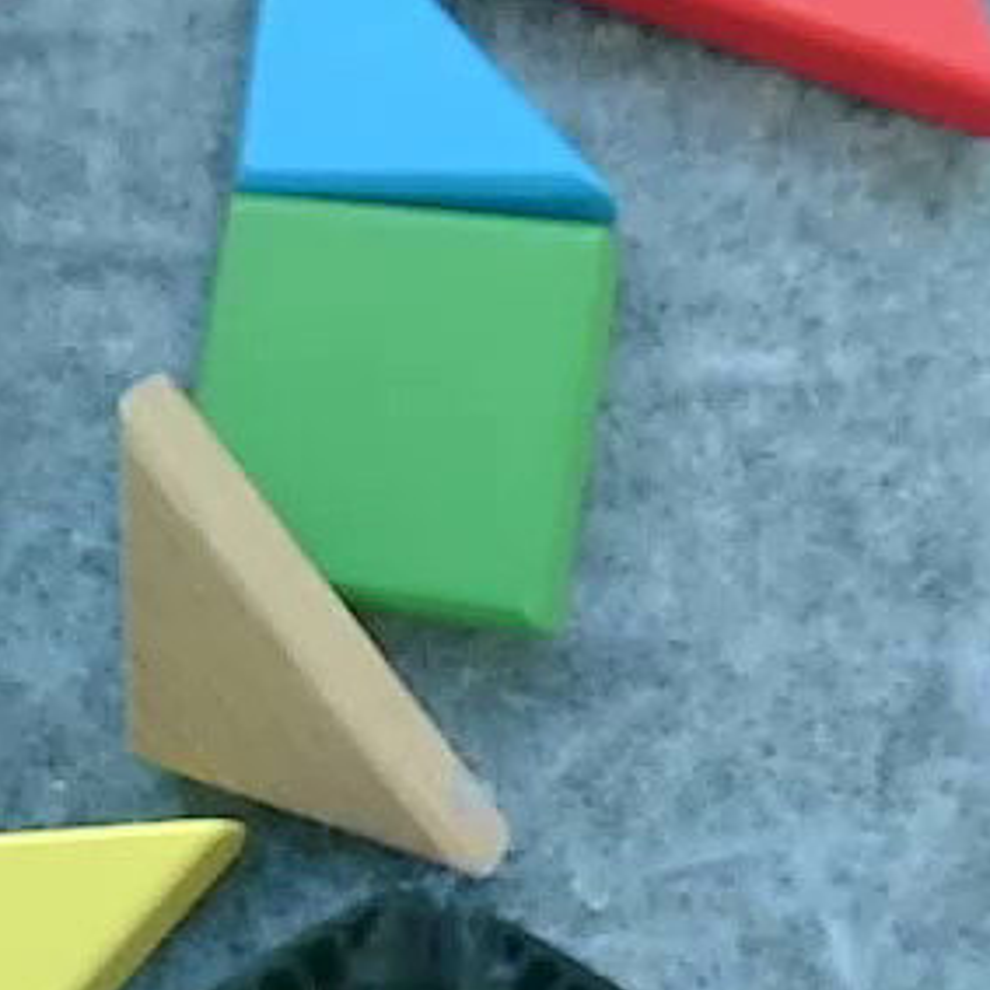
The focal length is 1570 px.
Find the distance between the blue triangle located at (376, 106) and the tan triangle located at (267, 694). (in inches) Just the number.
2.1

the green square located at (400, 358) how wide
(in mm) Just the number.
35

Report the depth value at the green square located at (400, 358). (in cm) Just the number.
13.5

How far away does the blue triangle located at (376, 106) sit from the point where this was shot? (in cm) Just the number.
13.9

